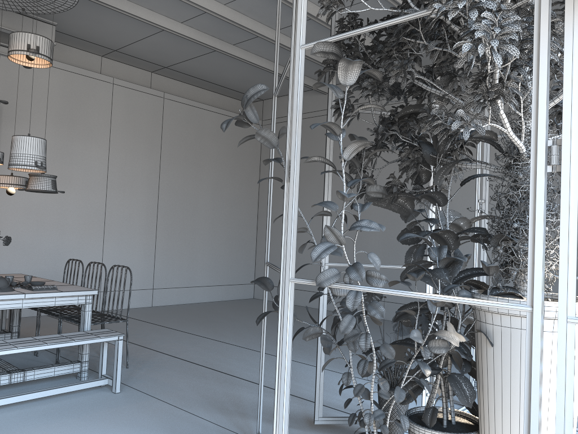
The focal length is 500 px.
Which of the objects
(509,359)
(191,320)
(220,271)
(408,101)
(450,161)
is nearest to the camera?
(509,359)

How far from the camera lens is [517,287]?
2548 millimetres

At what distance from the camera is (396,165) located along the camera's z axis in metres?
8.68

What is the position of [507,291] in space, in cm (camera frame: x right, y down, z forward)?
(109, 37, 248)

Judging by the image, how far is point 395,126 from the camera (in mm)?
2987

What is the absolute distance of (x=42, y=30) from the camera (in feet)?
22.6

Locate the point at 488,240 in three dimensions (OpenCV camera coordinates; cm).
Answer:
(104, 12, 261)

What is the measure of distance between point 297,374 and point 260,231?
607 centimetres

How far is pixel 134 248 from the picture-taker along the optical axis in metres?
8.66

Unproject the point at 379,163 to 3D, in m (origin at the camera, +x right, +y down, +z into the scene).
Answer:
(1.60, -0.96, 8.92)

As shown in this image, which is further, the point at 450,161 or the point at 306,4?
the point at 450,161

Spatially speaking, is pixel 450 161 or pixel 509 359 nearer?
pixel 509 359

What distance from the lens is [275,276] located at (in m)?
10.4

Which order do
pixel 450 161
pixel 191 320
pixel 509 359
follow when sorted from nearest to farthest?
pixel 509 359 < pixel 450 161 < pixel 191 320

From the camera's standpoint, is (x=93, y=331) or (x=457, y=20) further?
(x=93, y=331)

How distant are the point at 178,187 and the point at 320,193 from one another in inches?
106

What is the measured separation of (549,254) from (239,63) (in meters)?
7.22

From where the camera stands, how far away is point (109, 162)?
830 centimetres

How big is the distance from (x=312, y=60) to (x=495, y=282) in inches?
245

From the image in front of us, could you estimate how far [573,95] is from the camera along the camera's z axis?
5.30 feet

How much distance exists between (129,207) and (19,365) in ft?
13.5

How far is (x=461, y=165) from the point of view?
2.83 m

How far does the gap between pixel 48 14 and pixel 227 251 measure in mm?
5218
